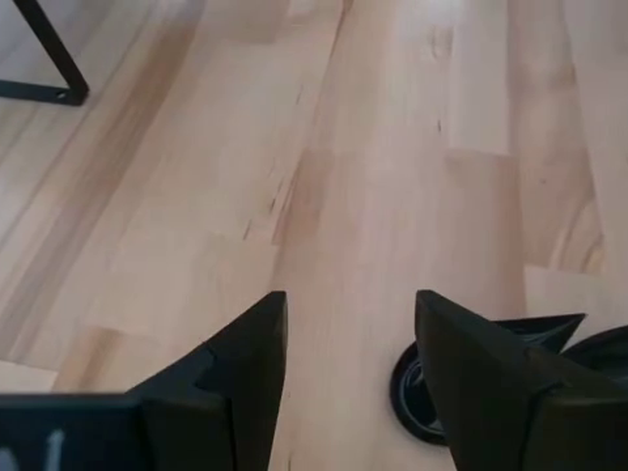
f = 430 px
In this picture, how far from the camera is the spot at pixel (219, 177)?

27.2 cm.

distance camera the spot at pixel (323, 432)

19.5 cm.

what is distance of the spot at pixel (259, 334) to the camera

7.9 cm.

